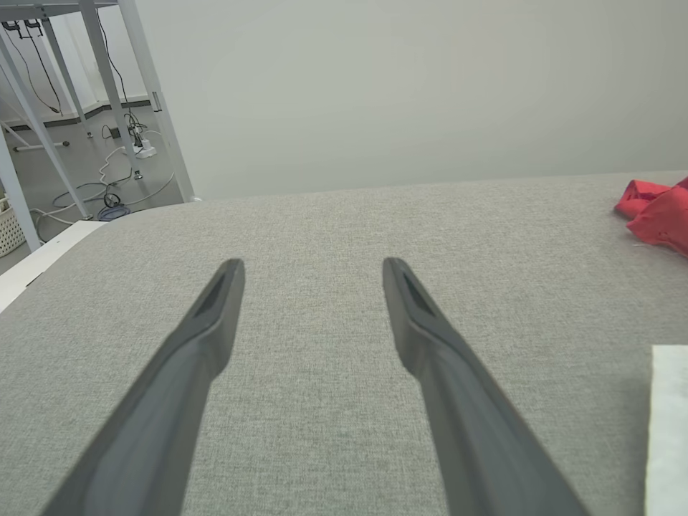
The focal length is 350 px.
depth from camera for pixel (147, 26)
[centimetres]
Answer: Measured from the camera, pixel (147, 26) is 51 cm away.
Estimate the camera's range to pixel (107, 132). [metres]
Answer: Pixel (107, 132) appears at a camera distance of 2.10 m.
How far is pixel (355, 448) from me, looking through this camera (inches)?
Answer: The camera is separated from pixel (355, 448) by 7 in.
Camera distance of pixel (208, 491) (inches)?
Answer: The z-distance from the camera to pixel (208, 491) is 7 in.
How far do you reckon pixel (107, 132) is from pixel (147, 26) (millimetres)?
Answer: The vector from pixel (107, 132) to pixel (147, 26) has a length of 2077 mm.
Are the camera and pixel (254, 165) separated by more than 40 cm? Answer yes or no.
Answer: yes
